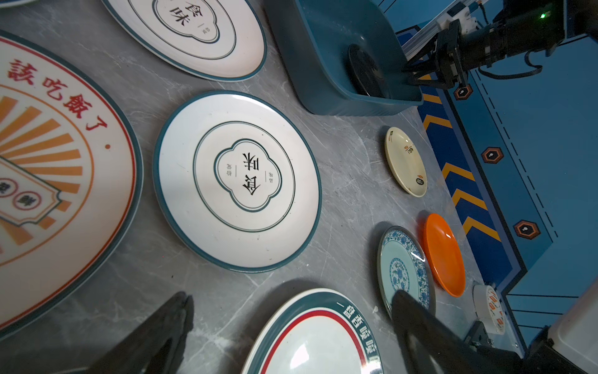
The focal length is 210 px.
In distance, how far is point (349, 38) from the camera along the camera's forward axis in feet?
1.613

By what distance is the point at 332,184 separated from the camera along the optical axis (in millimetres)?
313

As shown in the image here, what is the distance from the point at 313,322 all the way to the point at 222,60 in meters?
0.299

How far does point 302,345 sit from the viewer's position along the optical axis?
20.4 cm

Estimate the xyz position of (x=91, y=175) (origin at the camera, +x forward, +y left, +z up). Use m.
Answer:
(0.152, 0.145, 0.005)

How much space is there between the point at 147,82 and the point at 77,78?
0.054 meters

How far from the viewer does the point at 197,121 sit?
208mm

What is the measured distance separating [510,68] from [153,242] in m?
0.866

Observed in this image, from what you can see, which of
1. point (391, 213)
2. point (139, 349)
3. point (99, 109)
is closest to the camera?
point (139, 349)

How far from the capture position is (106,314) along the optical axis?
139mm

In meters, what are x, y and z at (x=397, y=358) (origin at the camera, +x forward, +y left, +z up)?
(0.282, -0.143, -0.220)

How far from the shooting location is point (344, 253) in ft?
0.930

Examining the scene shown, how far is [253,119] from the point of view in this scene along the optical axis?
0.831 feet

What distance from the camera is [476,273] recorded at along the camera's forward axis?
0.540 meters

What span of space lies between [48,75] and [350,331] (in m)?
0.343

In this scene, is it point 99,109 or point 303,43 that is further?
point 303,43

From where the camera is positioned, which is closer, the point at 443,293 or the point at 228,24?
the point at 228,24

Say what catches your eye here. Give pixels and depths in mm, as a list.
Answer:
- emblem plate (239, 181): 223 mm
